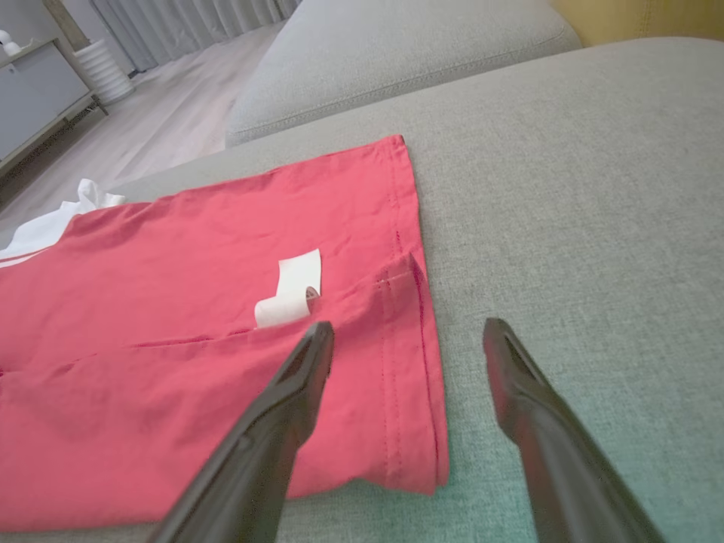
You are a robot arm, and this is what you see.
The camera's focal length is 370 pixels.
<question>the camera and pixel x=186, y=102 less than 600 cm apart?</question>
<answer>Yes.</answer>
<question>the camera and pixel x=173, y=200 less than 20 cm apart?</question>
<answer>No.</answer>
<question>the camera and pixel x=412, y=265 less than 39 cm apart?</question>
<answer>Yes.</answer>
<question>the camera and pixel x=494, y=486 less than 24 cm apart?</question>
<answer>Yes.</answer>
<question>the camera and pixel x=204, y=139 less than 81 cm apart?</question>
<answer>No.</answer>
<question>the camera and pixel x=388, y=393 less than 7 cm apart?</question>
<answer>No.</answer>
